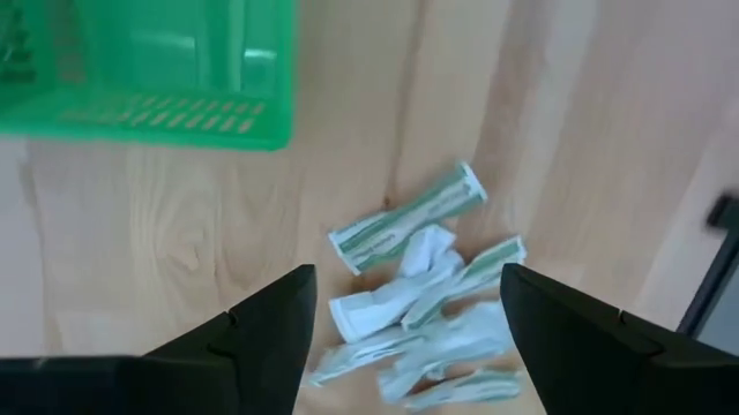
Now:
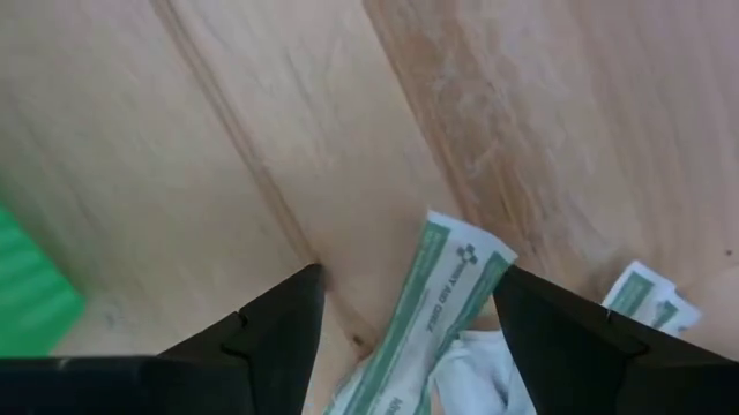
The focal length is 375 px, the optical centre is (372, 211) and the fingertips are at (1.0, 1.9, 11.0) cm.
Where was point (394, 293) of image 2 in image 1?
[418, 189]
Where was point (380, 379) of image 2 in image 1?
[388, 224]
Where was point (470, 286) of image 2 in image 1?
[456, 203]
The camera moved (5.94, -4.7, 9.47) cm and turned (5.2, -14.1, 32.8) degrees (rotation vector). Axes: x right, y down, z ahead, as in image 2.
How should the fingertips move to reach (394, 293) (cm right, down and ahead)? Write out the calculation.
Same point in image 1: (418, 189)
Lens distortion: small
Corrected for the turn = (418, 189) rotated by (-5.2, 14.1, -32.8) degrees = (500, 172)
Shift in y = 172 − 293 = -121 px
Pixels from centre = 172 − 211 = -39 px
Depth = (focal length × move down − pixels from centre × move ahead) / shift = (375 × (-4.7) − (-39) × 9.47) / (-121) = (-1762.5 − (-369.33)) / (-121) = -1393.17 / (-121) = 11.5 cm
Right of the camera = (x − centre x) × depth / focal length = (394 − 372) × 11.5 / 375 = 0.7 cm
Down from the camera = (y − centre y) × depth / focal length = (293 − 211) × 11.5 / 375 = 2.5 cm
Offset = (right, down, depth) − fingertips = (0.7, 2.5, 11.5) − (1.0, 1.9, 11.0) = (-0.3, 0.6, 0.5) cm
Would closing now pinch that exact spot? yes
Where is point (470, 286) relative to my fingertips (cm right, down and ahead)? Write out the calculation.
Same point in image 1: (456, 203)
Lens distortion: small
Corrected for the turn = (456, 203) rotated by (-5.2, 14.1, -32.8) degrees = (545, 161)
Shift in y = 161 − 286 = -125 px
Pixels from centre = 161 − 211 = -50 px
Depth = (focal length × move down − pixels from centre × move ahead) / shift = (375 × (-4.7) − (-50) × 9.47) / (-125) = (-1762.5 − (-473.5)) / (-125) = -1289 / (-125) = 10.3 cm
Right of the camera = (x − centre x) × depth / focal length = (470 − 372) × 10.3 / 375 = 2.7 cm
Down from the camera = (y − centre y) × depth / focal length = (286 − 211) × 10.3 / 375 = 2.1 cm
Offset = (right, down, depth) − fingertips = (2.7, 2.1, 10.3) − (1.0, 1.9, 11.0) = (1.7, 0.2, -0.7) cm
Would closing now pinch that exact spot? yes
